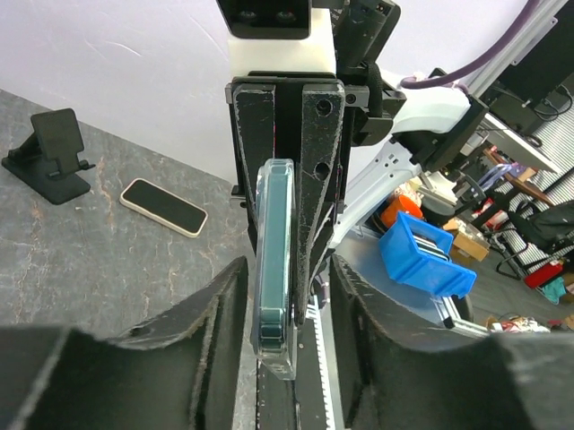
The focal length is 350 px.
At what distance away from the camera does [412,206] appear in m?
1.001

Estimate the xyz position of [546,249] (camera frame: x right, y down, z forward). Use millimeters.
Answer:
(2426, 319, 3318)

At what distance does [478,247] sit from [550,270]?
2.957 ft

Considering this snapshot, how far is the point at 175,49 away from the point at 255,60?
57.8cm

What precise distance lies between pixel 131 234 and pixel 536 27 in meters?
0.870

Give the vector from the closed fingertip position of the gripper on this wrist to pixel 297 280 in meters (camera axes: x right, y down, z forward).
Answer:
(0.004, 0.014, 0.031)

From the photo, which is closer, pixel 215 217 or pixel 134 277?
pixel 134 277

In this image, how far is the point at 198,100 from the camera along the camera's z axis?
74.2cm

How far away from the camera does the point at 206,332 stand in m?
0.071

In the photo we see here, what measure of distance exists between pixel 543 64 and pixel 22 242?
3.514 ft

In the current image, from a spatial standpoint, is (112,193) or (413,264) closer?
(112,193)

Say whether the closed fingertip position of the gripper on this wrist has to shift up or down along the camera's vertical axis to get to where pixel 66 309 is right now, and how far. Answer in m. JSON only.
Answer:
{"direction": "down", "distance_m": 0.102}

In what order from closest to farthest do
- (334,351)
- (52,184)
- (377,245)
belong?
(334,351)
(52,184)
(377,245)

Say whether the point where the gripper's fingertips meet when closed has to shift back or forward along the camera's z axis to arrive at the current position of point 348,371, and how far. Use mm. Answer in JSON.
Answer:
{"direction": "back", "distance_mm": 66}

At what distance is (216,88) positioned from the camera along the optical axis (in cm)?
72.9

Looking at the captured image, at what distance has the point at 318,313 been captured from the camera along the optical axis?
0.678m

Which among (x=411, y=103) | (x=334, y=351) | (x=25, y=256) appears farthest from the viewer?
(x=25, y=256)

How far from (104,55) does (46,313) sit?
0.498m

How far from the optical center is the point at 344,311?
0.090 m

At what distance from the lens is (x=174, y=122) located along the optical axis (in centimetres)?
76.6

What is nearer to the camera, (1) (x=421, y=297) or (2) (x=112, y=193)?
(2) (x=112, y=193)

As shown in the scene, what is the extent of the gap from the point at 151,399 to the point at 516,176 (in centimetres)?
396.8

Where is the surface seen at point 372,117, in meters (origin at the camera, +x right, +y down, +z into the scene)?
(0.070, -0.085, 0.304)

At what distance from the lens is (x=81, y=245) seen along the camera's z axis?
0.520 metres

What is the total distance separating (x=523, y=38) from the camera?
70.7cm

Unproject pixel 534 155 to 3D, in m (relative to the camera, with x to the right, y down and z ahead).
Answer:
(0.717, -0.180, 1.028)

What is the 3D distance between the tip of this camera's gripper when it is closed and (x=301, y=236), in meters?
0.037
